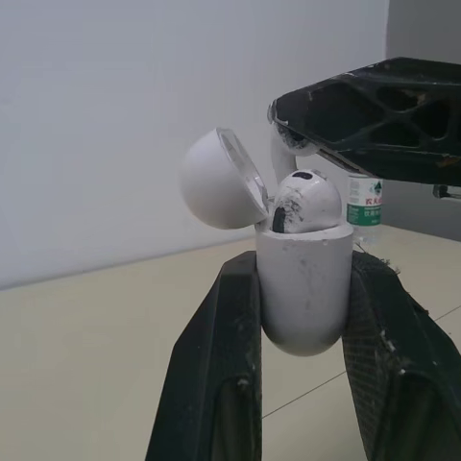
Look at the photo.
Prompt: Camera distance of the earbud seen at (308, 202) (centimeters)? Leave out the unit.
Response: 7.6

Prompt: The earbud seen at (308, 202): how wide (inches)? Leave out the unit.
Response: 0.5

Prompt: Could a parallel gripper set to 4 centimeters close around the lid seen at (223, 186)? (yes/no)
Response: yes

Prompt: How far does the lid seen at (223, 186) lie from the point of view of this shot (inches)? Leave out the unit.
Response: 2.9

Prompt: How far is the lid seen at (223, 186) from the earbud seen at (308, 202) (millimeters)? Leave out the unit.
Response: 17

